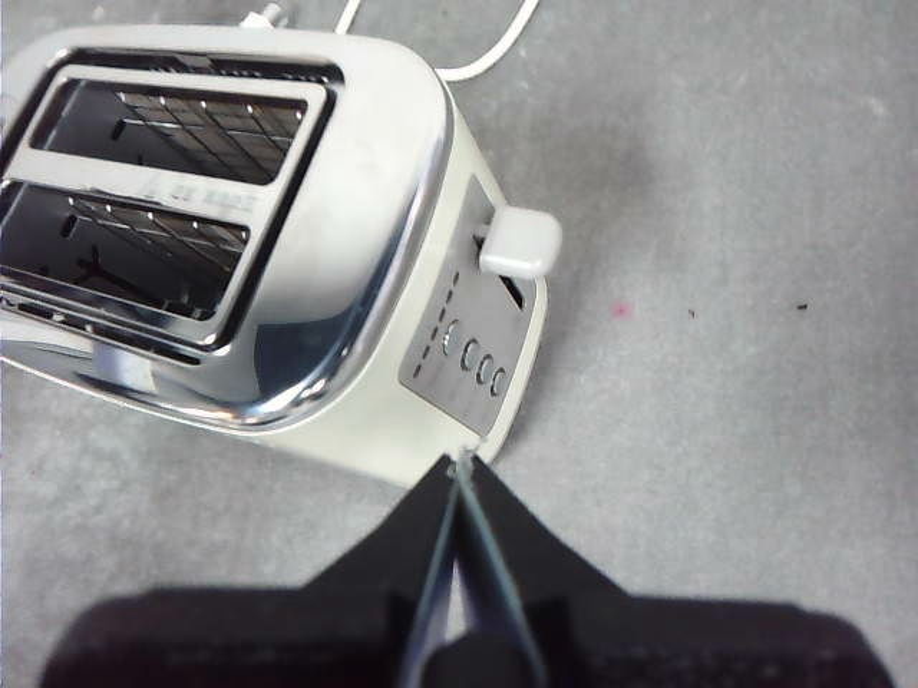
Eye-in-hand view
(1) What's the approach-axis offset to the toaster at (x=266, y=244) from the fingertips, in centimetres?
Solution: 10.2cm.
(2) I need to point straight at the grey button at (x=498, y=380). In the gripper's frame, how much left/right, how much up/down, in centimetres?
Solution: Go 1.4cm right and 5.5cm down.
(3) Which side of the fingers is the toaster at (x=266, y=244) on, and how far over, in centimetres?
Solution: Something like 6.9cm left.
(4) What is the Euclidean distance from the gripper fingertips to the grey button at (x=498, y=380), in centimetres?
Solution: 17.2cm, roughly.
